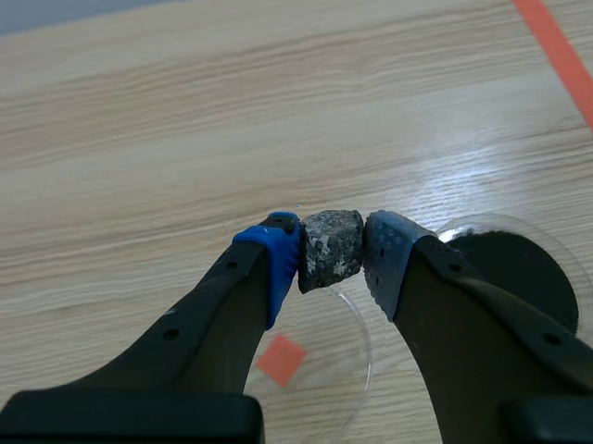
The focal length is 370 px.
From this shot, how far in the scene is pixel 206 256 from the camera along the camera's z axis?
218 millimetres

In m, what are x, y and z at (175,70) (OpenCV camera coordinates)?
(-0.096, -0.123, 0.280)

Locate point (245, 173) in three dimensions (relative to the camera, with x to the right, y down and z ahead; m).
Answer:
(-0.036, -0.036, 0.239)

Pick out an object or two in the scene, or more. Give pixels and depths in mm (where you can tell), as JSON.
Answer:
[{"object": "empty clear round petri dish", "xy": [362, 355]}, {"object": "grey speckled mineral chunk", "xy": [328, 254], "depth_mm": 141}]

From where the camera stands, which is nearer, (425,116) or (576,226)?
(576,226)

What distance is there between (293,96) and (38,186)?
18.8cm

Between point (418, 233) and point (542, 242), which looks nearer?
point (418, 233)

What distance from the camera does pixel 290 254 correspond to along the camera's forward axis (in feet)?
0.442

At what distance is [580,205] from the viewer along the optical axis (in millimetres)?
212

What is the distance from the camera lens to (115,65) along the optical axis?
0.289m

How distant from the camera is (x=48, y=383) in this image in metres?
0.197

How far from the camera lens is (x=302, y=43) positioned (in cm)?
28.1

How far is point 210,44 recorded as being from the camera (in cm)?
28.8

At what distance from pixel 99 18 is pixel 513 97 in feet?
1.115

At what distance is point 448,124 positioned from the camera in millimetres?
241

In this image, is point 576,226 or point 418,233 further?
point 576,226

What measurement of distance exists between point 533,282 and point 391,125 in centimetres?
12.8

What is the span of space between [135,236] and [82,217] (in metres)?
0.042
